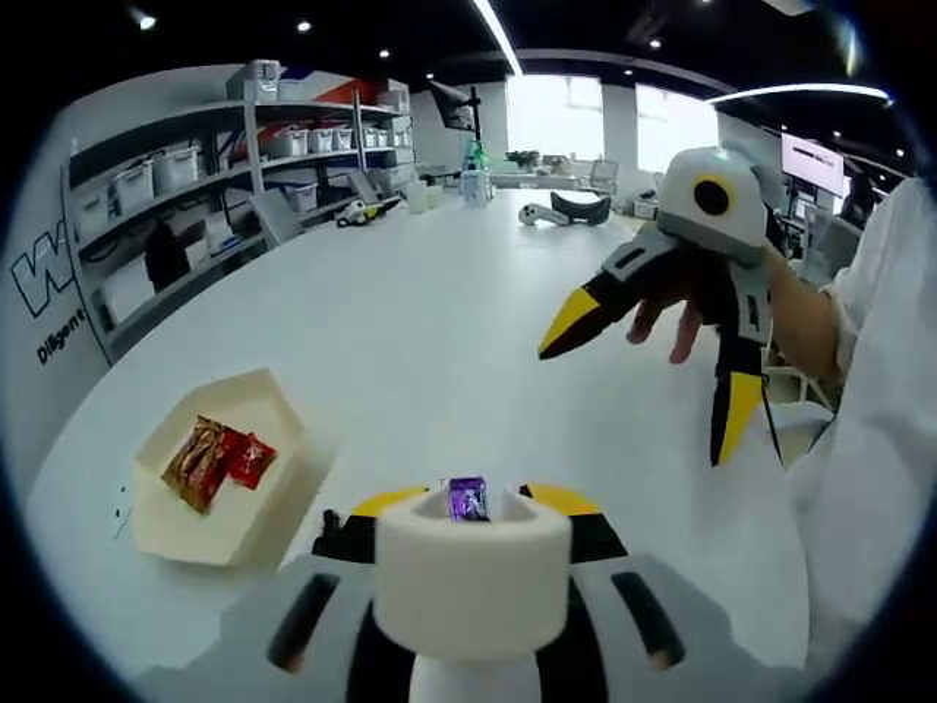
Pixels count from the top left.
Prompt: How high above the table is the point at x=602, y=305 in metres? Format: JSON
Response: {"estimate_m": 0.096}

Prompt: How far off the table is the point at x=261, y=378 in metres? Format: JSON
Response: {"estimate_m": 0.027}

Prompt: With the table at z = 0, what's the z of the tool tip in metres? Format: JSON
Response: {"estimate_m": 0.063}

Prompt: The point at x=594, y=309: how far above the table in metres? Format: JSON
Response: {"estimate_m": 0.094}

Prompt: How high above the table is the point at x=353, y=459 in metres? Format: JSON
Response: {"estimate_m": 0.000}

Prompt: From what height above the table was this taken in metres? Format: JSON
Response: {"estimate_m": 0.176}

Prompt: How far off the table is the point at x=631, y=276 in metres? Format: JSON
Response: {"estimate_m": 0.111}

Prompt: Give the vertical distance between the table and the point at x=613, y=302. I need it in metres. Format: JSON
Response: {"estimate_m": 0.097}

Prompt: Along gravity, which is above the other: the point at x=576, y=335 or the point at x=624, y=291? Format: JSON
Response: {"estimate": "point at x=624, y=291"}

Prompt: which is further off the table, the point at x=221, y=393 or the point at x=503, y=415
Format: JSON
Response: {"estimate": "point at x=221, y=393"}

